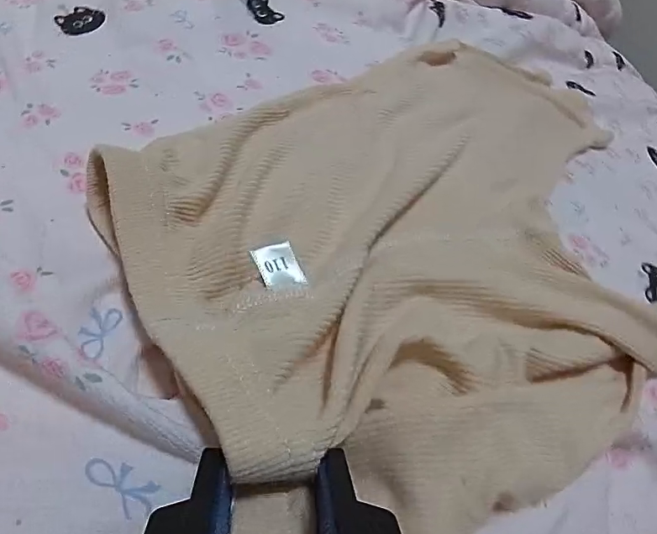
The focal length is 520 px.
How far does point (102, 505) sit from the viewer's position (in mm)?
111

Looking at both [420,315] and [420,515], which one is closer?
[420,515]

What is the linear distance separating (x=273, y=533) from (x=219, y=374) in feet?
0.15

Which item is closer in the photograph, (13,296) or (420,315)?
(13,296)

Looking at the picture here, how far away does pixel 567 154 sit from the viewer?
356mm

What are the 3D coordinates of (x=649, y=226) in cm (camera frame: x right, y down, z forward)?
(25.5, -4.0, 35.4)

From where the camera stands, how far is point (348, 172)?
22.9 cm

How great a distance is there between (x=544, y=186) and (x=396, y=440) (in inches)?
9.02

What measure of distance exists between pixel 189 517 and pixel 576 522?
135 millimetres

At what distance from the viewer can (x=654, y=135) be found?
1.635 feet

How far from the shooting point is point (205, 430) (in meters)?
0.13

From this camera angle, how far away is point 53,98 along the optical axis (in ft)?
0.74

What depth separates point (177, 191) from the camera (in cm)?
18.5

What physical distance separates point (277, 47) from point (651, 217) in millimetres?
315

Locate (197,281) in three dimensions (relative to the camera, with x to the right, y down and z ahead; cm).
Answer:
(-4.2, 0.4, 16.1)

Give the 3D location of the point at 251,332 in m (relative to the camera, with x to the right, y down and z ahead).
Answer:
(-0.022, 0.019, 0.149)

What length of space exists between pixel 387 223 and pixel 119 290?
0.11 metres

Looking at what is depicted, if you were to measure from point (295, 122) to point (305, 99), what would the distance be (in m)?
0.03

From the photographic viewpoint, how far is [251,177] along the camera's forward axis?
0.21 m

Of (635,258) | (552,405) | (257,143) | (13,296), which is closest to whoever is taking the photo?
(13,296)

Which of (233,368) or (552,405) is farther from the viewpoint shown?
(552,405)

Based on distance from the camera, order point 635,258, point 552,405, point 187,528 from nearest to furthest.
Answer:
point 187,528 → point 552,405 → point 635,258

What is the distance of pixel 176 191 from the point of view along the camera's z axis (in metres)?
0.18
